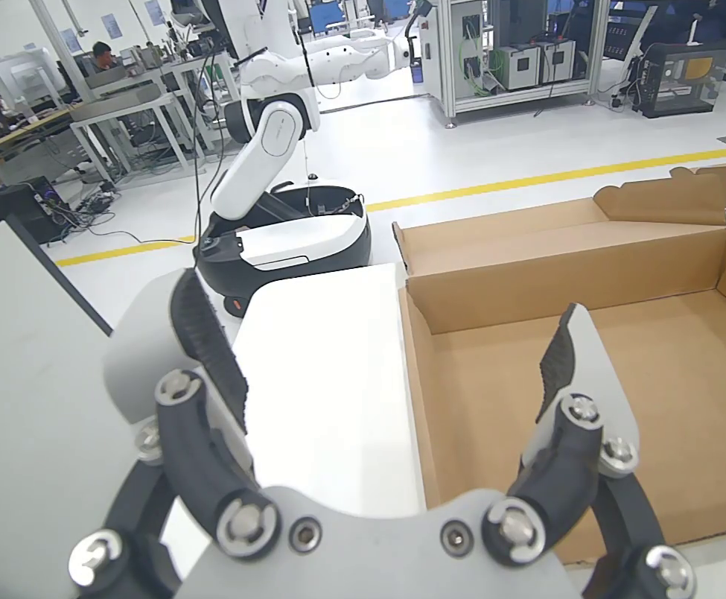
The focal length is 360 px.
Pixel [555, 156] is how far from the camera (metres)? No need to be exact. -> I'd estimate 2.08 metres.
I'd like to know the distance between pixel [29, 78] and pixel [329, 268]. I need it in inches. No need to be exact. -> Looks like 140 inches.
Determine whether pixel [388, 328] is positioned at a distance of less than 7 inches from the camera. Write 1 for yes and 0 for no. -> 0
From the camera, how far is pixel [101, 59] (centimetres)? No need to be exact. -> 342 centimetres from the camera.
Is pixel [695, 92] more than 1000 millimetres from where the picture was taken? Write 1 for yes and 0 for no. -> 1
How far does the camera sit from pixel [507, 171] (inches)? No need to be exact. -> The camera is 81 inches from pixel [507, 171].
